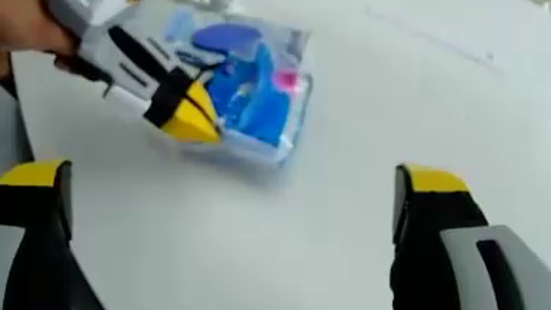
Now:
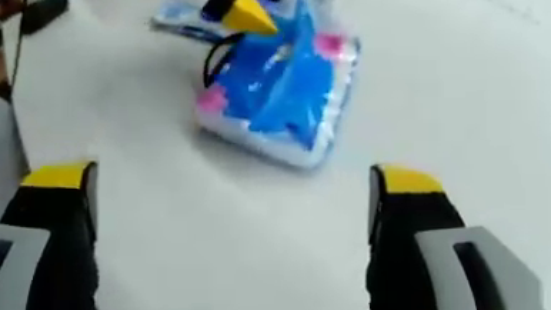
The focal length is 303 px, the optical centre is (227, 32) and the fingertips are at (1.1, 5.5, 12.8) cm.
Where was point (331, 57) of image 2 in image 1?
[287, 91]
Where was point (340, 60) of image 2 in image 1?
[295, 93]
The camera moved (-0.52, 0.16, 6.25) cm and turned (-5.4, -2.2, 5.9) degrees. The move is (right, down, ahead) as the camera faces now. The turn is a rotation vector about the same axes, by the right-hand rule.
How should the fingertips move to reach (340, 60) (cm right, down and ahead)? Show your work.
In image 1: (295, 93)
Lens distortion: too large to triangulate
Depth by eye ≈ 24.2 cm
Right of the camera ≈ 9.5 cm
Down from the camera ≈ 2.4 cm
From the fingertips = (right, down, depth) - fingertips = (9.5, 2.4, 24.2) - (1.1, 5.5, 12.8) = (8.4, -3.1, 11.4) cm
Would the fingertips close on that exact spot? no
